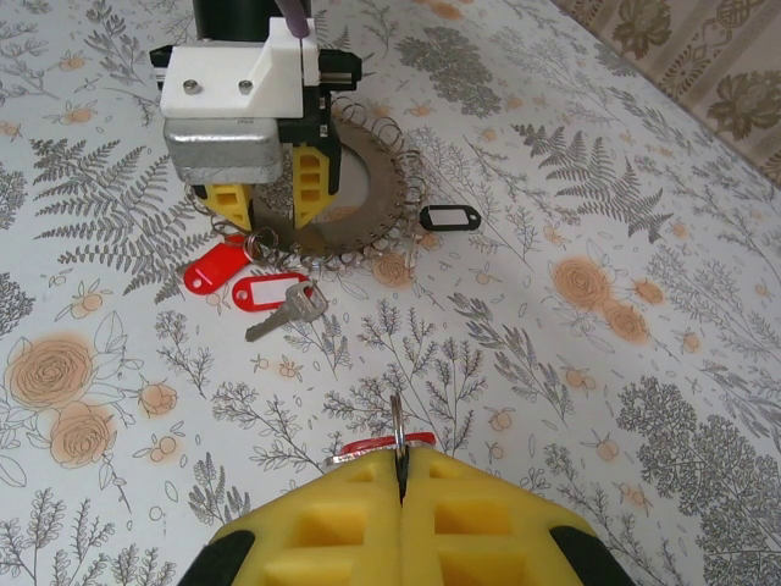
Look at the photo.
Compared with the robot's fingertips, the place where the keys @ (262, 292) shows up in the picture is higher.
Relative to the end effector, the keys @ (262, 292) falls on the left.
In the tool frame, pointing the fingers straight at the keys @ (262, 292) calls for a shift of 81 mm to the left and 53 mm down.
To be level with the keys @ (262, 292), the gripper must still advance 198 mm.
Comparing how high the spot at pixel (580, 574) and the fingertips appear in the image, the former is lower.
